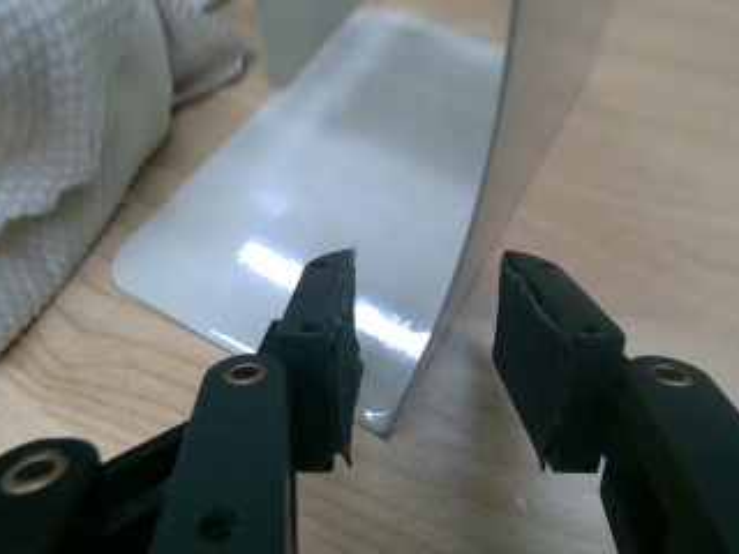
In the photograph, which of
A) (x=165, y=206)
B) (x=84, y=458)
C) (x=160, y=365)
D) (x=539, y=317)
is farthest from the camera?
(x=165, y=206)

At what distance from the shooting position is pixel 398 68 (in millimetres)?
172

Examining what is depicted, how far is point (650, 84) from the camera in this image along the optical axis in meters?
0.162

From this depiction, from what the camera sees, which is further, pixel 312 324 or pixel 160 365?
pixel 160 365

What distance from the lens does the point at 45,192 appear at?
118 mm

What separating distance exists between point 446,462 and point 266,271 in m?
0.064

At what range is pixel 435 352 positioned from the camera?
115 mm

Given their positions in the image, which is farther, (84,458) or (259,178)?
(259,178)

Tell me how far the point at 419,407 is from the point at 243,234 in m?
0.066

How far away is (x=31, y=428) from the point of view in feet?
0.367

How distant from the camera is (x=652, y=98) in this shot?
15.8 cm

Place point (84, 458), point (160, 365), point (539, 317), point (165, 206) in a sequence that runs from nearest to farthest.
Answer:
point (84, 458), point (539, 317), point (160, 365), point (165, 206)

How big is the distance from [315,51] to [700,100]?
130 millimetres

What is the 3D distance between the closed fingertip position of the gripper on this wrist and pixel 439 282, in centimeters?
1.5

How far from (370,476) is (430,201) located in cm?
7.3

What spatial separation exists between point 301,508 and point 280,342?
0.046 metres

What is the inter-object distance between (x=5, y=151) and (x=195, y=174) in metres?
0.047

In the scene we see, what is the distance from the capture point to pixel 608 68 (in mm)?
167

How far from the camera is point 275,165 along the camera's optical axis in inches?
5.90

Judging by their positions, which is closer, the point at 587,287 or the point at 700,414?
the point at 700,414

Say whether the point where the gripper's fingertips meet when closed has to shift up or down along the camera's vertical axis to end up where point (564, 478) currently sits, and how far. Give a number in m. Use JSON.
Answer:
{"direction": "down", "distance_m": 0.032}

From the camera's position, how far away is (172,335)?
0.122 metres

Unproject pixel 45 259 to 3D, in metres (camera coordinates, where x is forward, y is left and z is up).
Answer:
(0.129, 0.082, 0.004)

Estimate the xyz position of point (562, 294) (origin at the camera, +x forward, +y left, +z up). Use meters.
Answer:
(0.080, -0.031, -0.003)

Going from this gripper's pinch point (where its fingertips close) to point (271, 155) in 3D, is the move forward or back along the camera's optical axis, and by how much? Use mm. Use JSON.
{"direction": "forward", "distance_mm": 40}

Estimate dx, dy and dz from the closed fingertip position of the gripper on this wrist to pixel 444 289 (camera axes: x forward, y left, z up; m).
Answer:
(0.012, -0.006, 0.005)

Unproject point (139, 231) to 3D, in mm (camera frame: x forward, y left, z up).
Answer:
(139, 63, 12)
